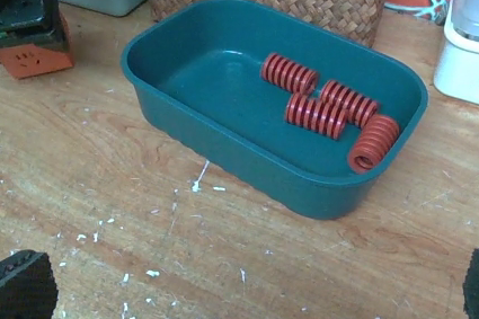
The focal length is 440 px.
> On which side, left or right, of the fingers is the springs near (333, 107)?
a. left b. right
b
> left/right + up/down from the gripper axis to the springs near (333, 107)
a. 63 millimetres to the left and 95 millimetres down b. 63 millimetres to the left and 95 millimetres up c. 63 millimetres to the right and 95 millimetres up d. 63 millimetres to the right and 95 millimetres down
d
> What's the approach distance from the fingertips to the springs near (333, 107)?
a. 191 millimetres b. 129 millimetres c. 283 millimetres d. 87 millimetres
c
